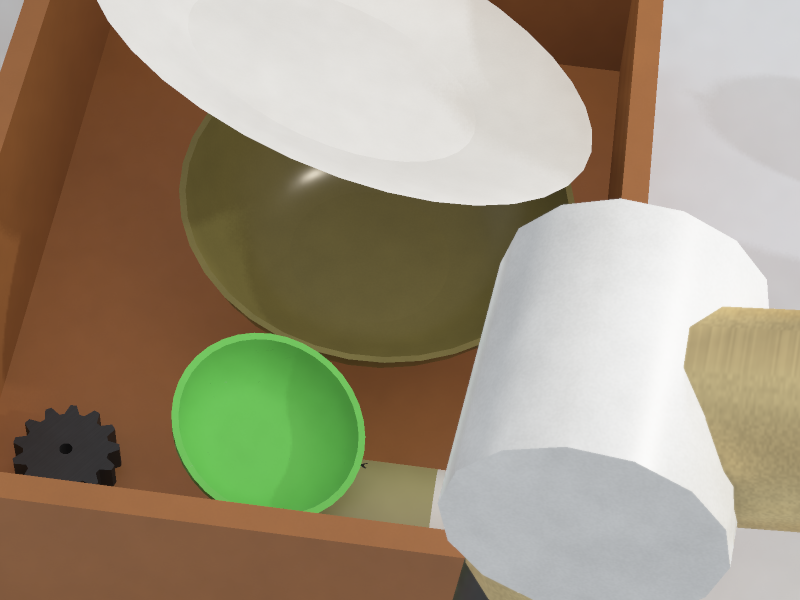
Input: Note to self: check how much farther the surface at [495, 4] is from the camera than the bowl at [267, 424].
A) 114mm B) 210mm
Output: B) 210mm
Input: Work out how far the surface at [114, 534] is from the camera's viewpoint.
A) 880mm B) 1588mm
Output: A) 880mm
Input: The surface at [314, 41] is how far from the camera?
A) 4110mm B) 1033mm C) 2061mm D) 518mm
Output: B) 1033mm
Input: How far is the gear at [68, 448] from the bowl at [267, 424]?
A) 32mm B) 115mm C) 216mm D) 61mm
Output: B) 115mm
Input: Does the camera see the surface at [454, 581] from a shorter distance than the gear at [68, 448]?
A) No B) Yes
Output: B) Yes
